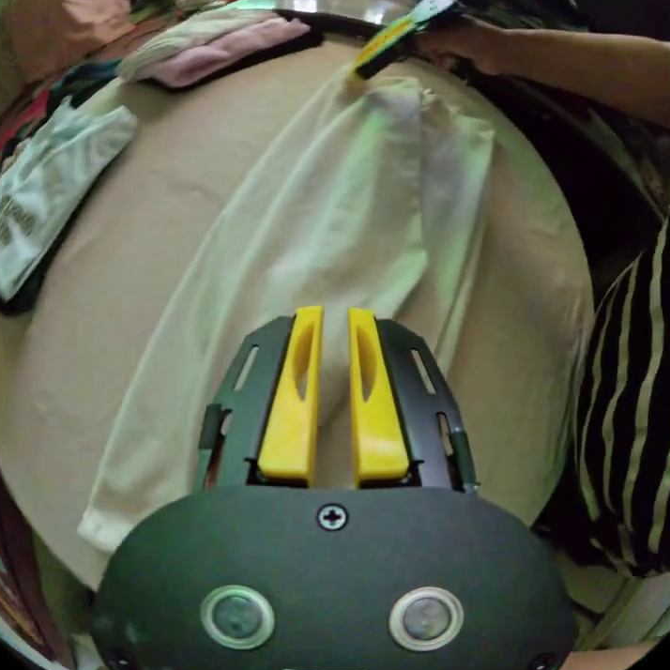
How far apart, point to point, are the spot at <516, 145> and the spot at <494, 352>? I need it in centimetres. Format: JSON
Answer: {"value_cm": 37.5}
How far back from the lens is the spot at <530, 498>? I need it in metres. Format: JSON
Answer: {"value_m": 0.221}
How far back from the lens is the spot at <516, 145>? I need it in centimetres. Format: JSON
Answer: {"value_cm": 30.8}
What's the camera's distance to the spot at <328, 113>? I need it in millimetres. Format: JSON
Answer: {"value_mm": 267}
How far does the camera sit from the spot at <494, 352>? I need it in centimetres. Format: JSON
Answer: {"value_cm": 23.9}
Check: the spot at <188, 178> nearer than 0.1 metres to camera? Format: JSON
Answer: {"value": false}
